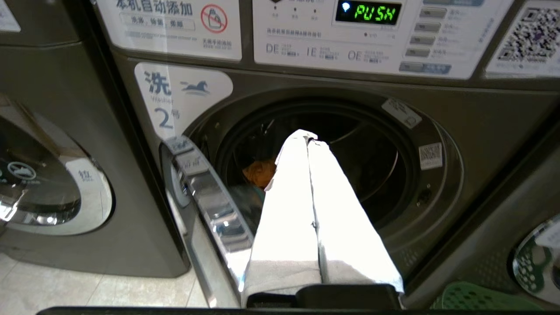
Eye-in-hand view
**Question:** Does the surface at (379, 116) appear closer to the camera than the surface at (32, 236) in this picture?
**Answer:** yes

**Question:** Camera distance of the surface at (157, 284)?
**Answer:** 1001 mm

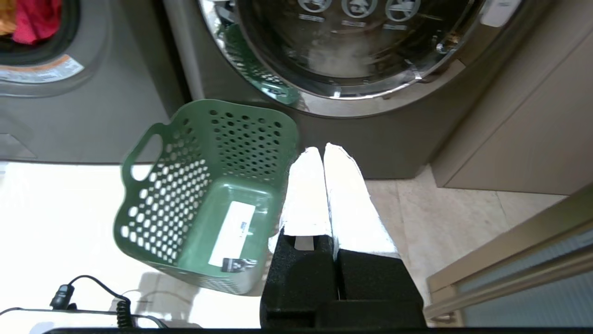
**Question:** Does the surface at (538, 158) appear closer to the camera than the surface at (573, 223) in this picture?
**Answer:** no

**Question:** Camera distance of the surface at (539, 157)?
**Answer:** 784 mm

